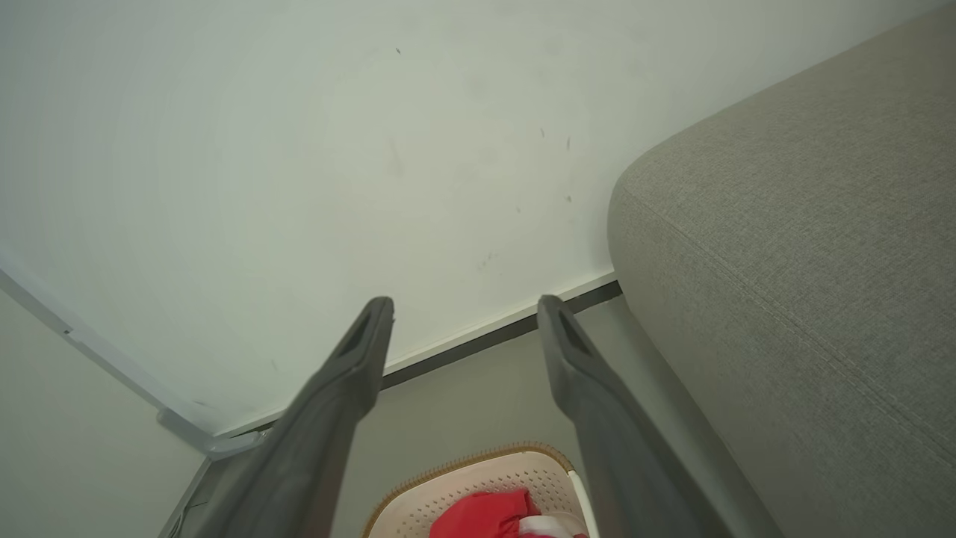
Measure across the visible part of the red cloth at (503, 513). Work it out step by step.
Physical size ≈ 13.4 cm
Edges: (443, 513), (540, 513)
Size in the image = 540 - 443 = 97 px
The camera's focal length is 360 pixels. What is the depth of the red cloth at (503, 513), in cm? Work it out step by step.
Depth = focal length × physical size / size in the image = 360 × 13.4 / 97 = 49.7 cm
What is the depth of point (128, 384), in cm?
78.8
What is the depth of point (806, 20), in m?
0.50
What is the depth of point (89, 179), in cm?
59.5
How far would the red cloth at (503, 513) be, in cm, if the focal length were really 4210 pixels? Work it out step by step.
Depth = focal length × physical size / size in the image = 4210 × 13.4 / 97 = 581.6 cm
